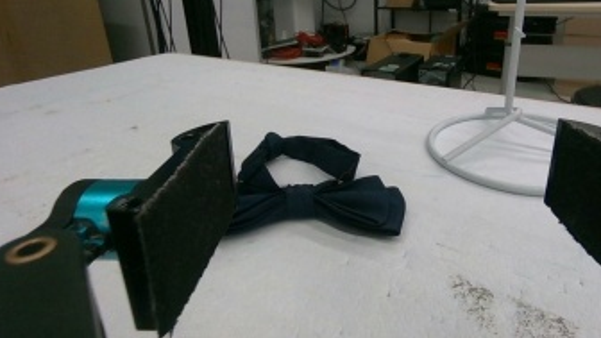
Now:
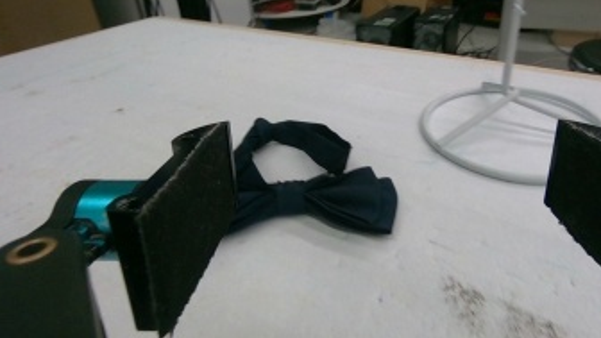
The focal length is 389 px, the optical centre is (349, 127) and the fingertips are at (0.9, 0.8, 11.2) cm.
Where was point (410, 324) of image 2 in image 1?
[419, 317]
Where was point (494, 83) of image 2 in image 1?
[498, 107]
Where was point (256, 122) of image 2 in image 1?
[267, 136]
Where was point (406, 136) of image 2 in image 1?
[413, 154]
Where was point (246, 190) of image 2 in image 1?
[256, 192]
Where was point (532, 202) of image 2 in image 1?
[537, 212]
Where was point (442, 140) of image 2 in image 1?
[448, 155]
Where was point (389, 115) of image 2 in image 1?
[396, 135]
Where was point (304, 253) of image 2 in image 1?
[313, 252]
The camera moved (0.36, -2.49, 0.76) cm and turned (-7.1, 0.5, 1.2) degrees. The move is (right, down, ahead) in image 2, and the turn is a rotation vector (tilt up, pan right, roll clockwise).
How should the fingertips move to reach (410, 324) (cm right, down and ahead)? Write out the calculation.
Same point in image 1: (419, 317)
Lens distortion: small
Corrected for the turn = (419, 317) rotated by (7.1, -0.5, -1.2) degrees = (415, 259)
Disparity in y = 259 − 324 = -65 px
Pixels from centre = 259 − 127 = 132 px
Depth = (focal length × move down − pixels from centre × move ahead) / disparity = (389 × (-2.49) − 132 × 0.76) / (-65) = (-968.61 − 100.32) / (-65) = -1068.93 / (-65) = 16.4 cm
Right of the camera = (x − centre x) × depth / focal length = (410 − 349) × 16.4 / 389 = 2.6 cm
Down from the camera = (y − centre y) × depth / focal length = (324 − 127) × 16.4 / 389 = 8.3 cm
Offset = (right, down, depth) − fingertips = (2.6, 8.3, 16.4) − (0.9, 0.8, 11.2) = (1.7, 7.5, 5.2) cm
If I closed now, would that point be between the fingertips? no
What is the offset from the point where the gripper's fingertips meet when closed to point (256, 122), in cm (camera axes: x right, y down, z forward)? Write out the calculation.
Same point in image 1: (267, 136)
Lens distortion: small
Corrected for the turn = (267, 136) rotated by (7.1, -0.5, -1.2) degrees = (263, 89)
Disparity in y = 89 − 122 = -33 px
Pixels from centre = 89 − 127 = -38 px
Depth = (focal length × move down − pixels from centre × move ahead) / disparity = (389 × (-2.49) − (-38) × 0.76) / (-33) = (-968.61 − (-28.88)) / (-33) = -939.73 / (-33) = 28.5 cm
Right of the camera = (x − centre x) × depth / focal length = (256 − 349) × 28.5 / 389 = -6.8 cm
Down from the camera = (y − centre y) × depth / focal length = (122 − 127) × 28.5 / 389 = -0.4 cm
Offset = (right, down, depth) − fingertips = (-6.8, -0.4, 28.5) − (0.9, 0.8, 11.2) = (-7.7, -1.2, 17.3) cm
If I closed now, would that point be between the fingertips? no
